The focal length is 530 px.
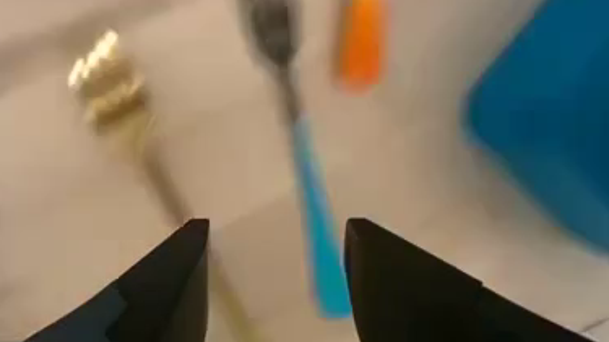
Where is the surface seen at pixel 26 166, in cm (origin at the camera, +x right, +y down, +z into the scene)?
(-11.4, -0.2, 20.2)

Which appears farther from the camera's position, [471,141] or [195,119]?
[471,141]

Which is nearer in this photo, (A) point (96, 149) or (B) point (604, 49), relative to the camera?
(A) point (96, 149)

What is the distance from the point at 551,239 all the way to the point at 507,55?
96mm

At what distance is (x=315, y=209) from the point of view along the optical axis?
244 mm

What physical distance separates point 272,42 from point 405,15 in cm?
6.4

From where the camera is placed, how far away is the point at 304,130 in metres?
0.238

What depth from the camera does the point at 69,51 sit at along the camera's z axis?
0.202 meters

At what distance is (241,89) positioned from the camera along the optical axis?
0.744ft

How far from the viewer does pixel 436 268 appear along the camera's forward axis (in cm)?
8.5

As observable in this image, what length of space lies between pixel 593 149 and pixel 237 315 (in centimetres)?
19.5

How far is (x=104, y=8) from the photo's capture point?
0.205 metres

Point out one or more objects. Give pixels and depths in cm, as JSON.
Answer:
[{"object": "gold fork", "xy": [129, 128], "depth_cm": 21.4}, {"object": "blue-handled fork", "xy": [291, 128], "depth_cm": 23.6}]

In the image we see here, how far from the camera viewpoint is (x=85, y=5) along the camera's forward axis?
7.96 inches

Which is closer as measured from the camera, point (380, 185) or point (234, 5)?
point (234, 5)

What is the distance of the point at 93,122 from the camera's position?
8.22 inches

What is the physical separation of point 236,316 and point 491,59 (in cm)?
17.0

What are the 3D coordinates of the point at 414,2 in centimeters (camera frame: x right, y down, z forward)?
(5.0, -7.7, 24.7)
